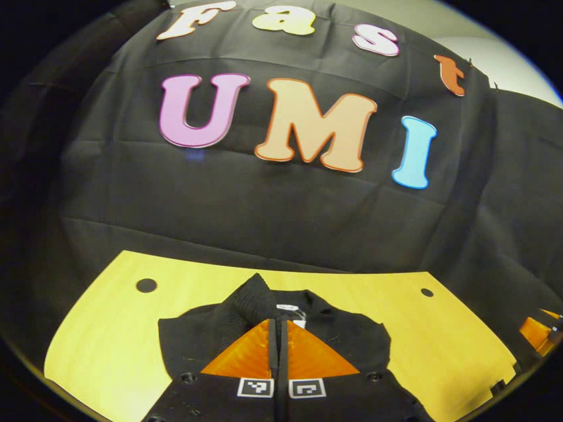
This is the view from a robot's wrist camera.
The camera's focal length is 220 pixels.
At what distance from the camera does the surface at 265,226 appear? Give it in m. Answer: 0.636 metres.
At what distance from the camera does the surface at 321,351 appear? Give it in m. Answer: 0.090 metres.
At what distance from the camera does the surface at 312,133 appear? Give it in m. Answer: 0.560 metres.
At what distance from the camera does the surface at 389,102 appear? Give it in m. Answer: 0.521 metres.
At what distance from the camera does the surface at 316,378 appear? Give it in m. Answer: 0.063 metres.
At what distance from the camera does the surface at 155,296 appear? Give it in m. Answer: 0.338 metres.
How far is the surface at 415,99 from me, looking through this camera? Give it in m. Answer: 0.510 metres.
